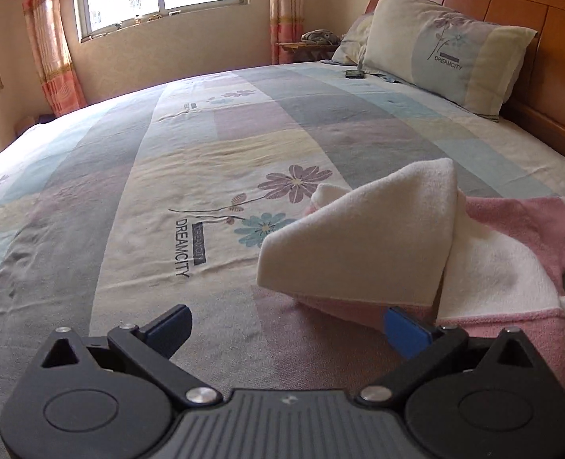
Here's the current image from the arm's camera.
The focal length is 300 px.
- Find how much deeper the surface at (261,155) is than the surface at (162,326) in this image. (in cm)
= 39.8
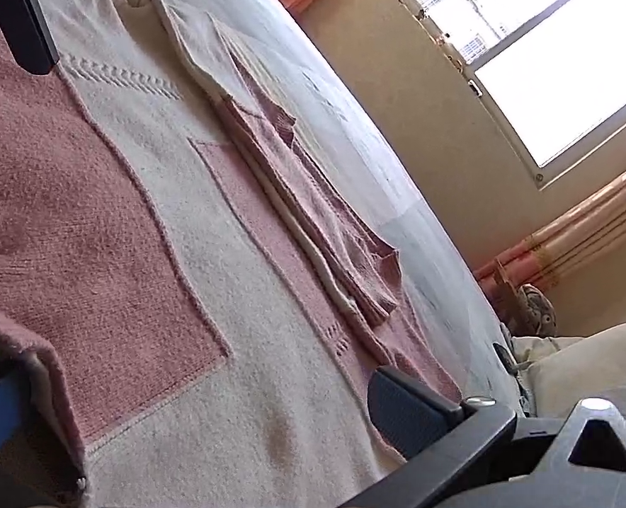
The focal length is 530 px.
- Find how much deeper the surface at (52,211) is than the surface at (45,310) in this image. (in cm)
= 2.8
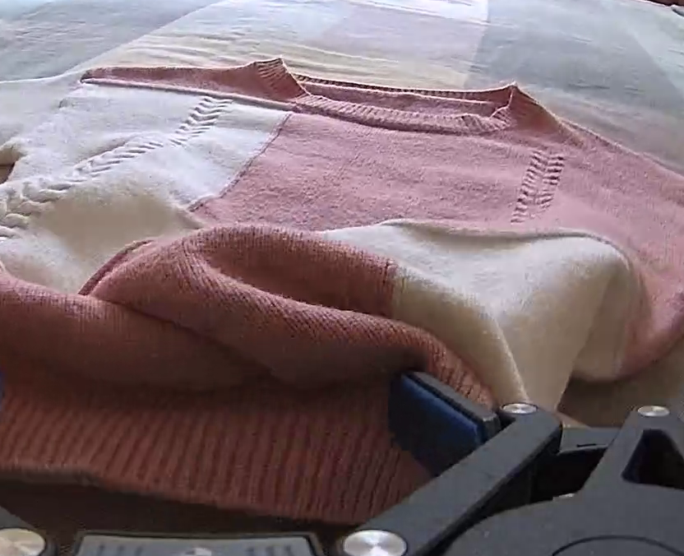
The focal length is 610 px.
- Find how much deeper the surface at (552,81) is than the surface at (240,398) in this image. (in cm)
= 42.9
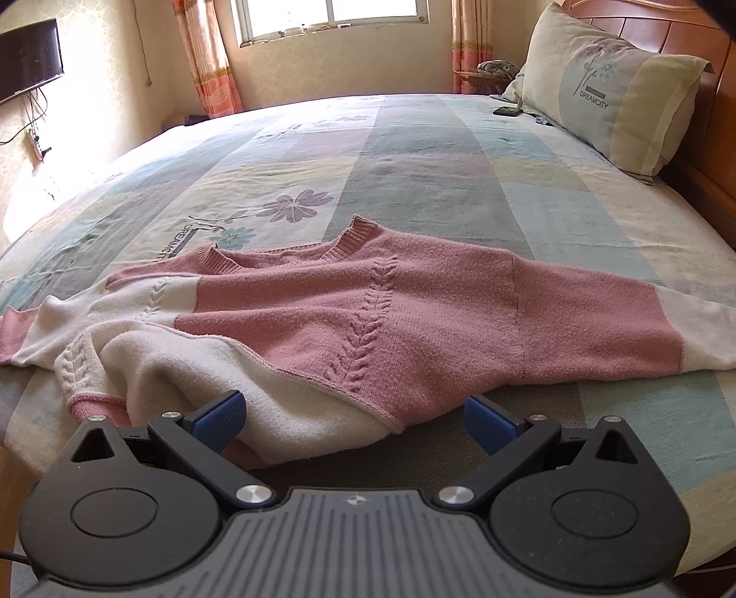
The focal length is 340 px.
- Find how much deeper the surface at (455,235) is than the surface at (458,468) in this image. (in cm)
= 18.0
